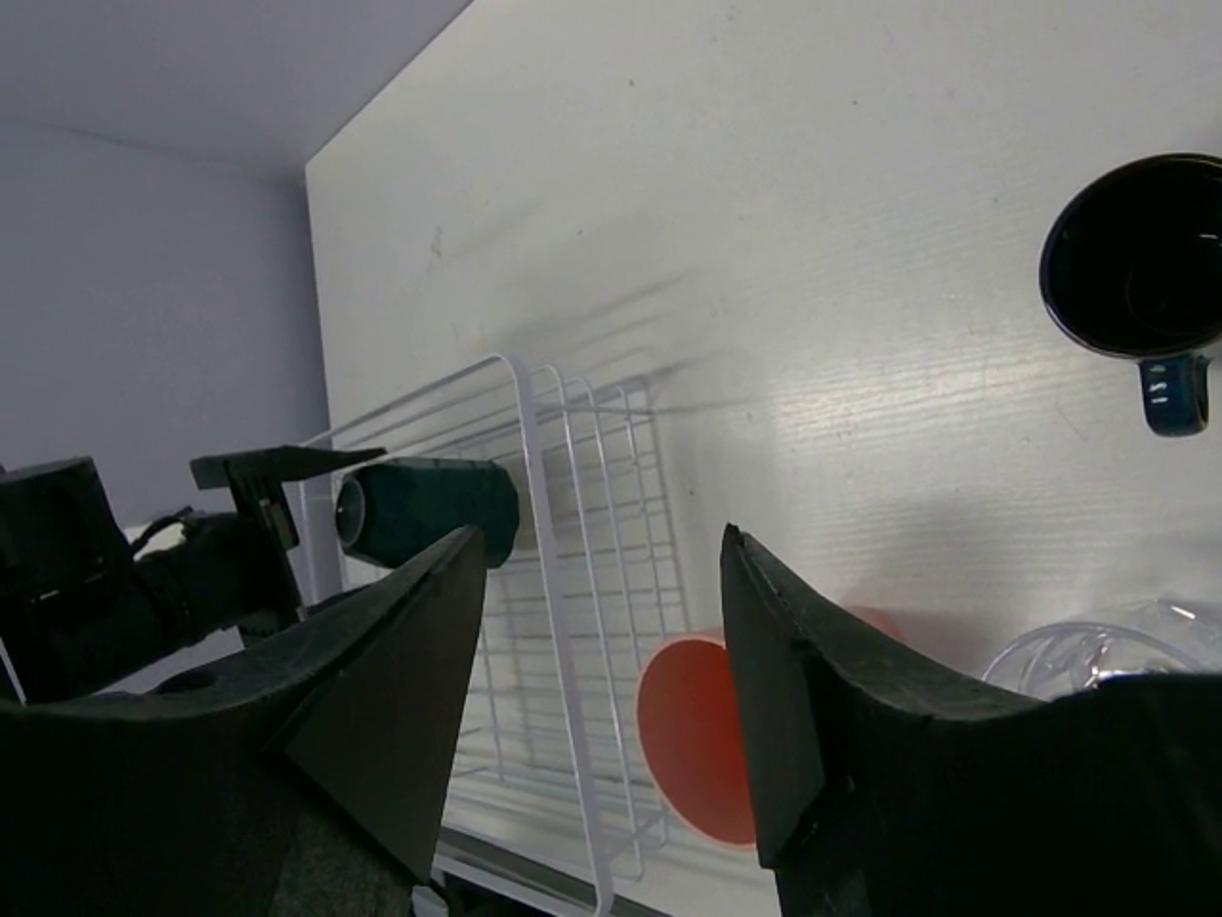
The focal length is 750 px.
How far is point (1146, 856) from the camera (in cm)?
3.2
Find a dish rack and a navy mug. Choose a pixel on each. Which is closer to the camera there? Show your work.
Dish rack: pixel (548, 782), depth ≈ 58.6 cm
Navy mug: pixel (1131, 266), depth ≈ 29.0 cm
Depths: 29.0 < 58.6
Closer to the camera: navy mug
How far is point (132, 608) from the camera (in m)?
0.390
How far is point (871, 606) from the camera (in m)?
0.390
